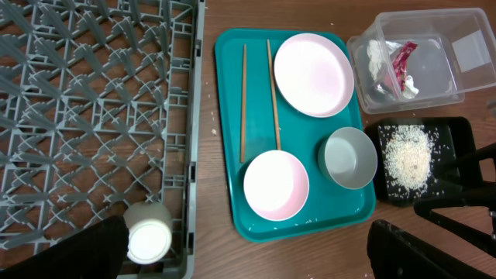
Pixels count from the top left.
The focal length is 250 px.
Could you tell me the width of the pink bowl at column 276, row 177? I need it in cm.
11.7

